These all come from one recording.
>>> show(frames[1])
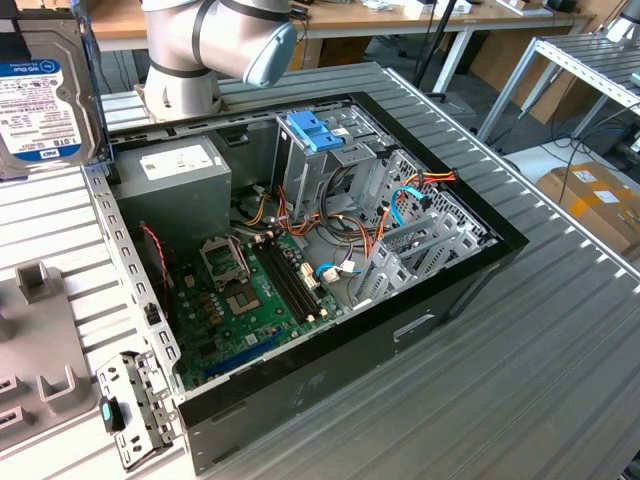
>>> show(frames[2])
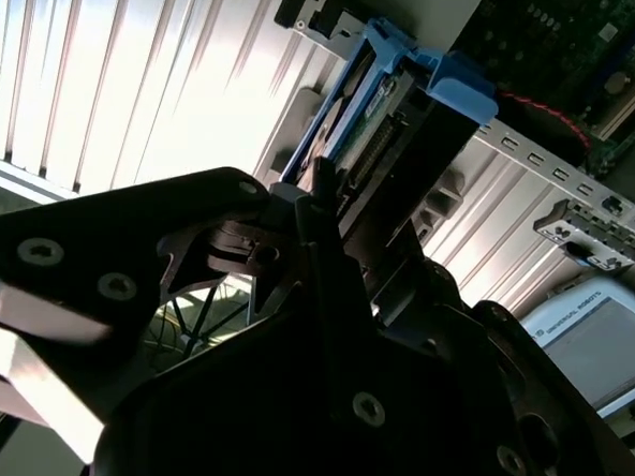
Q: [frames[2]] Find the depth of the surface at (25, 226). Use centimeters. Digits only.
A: 7.2
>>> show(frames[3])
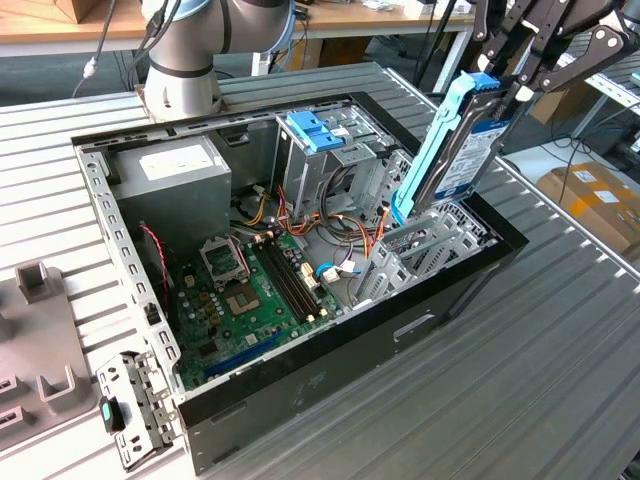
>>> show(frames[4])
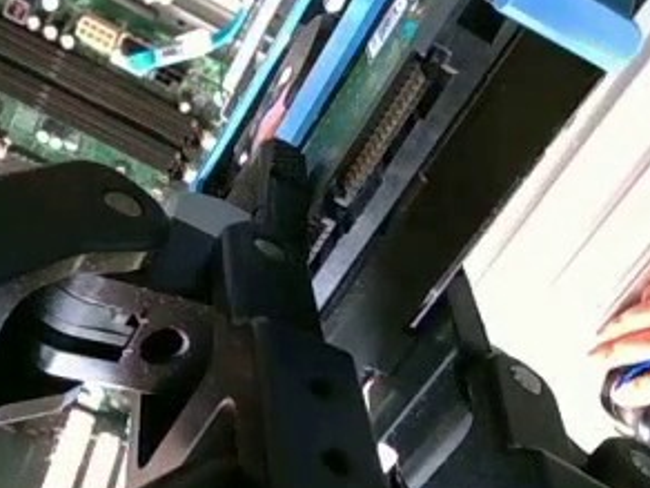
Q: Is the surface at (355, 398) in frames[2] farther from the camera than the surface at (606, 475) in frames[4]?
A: no
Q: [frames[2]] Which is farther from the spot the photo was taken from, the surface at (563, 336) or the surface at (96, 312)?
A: surface at (563, 336)
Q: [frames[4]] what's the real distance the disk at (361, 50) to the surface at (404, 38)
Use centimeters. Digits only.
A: 2.1
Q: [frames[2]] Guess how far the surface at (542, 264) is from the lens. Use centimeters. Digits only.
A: 52.1
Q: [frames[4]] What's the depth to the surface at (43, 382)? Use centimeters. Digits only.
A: 10.8
